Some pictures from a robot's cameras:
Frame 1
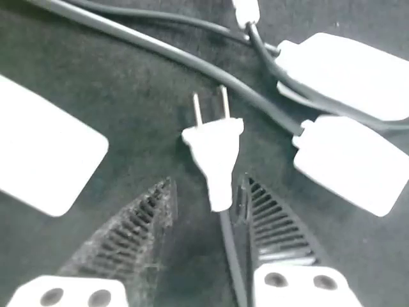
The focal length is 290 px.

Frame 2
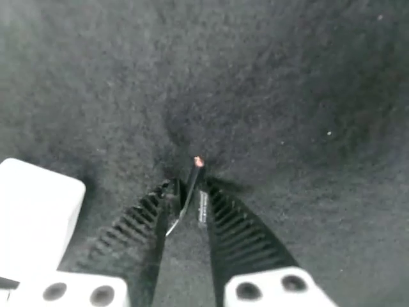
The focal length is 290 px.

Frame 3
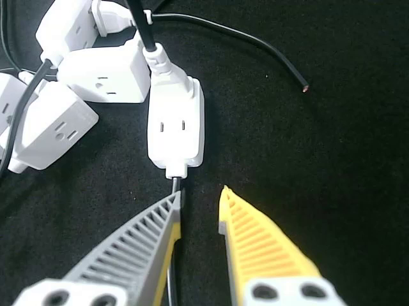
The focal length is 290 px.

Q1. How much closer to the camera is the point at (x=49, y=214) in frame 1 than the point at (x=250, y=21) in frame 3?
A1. 3.3 in

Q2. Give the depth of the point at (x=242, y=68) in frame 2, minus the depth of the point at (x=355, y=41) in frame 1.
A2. -1.7 in

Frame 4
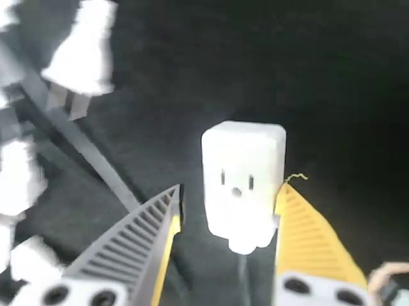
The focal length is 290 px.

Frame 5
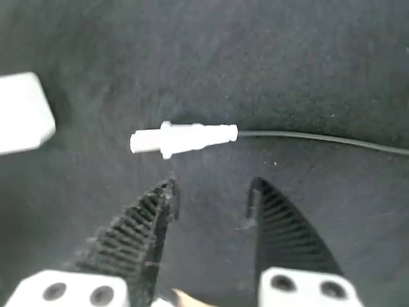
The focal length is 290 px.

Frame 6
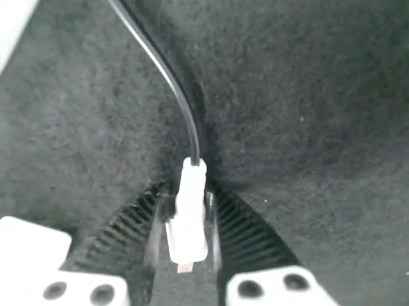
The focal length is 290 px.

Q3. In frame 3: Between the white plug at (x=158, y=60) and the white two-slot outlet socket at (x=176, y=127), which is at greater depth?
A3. the white two-slot outlet socket

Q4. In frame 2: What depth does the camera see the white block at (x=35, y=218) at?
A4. 4.9 in

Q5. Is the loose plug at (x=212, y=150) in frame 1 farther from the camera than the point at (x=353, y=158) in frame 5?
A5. no

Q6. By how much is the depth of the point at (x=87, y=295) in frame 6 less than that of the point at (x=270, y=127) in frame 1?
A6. 2.6 in

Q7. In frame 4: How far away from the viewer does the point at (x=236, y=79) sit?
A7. 5.1 in

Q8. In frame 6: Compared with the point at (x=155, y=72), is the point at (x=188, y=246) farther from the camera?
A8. yes

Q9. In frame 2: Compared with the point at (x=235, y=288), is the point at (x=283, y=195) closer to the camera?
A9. no

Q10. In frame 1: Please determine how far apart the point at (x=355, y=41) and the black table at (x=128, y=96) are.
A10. 4.4 in

